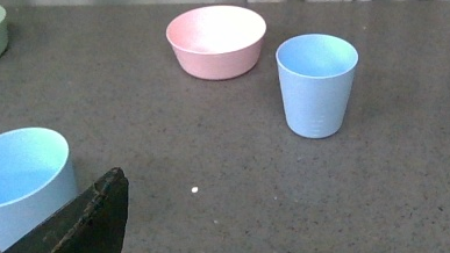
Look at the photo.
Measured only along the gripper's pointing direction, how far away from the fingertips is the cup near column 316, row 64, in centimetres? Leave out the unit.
34.0
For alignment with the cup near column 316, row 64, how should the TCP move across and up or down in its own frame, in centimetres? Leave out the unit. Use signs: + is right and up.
[+2.9, -15.8]
